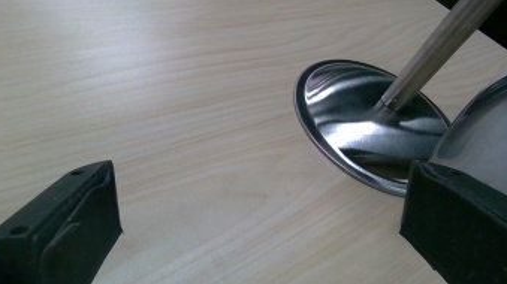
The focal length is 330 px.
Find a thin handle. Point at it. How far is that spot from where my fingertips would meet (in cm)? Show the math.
Where the fingertips would meet: at (256, 175), depth ≈ 11.4 cm
Thin handle: at (441, 50), depth ≈ 21.1 cm
Ahead = object depth - fingertip depth = 21.1 - 11.4 = 9.7 cm
Right of the fingertips ≈ 13.0 cm
Down from the fingertips ≈ -7.6 cm
Distance = √(ahead² + right² + down²) = √(9.7² + 13.0² + (-7.6)²) = 17.9 cm
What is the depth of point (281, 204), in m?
0.198
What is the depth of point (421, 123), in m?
0.265
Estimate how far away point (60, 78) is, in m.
0.221
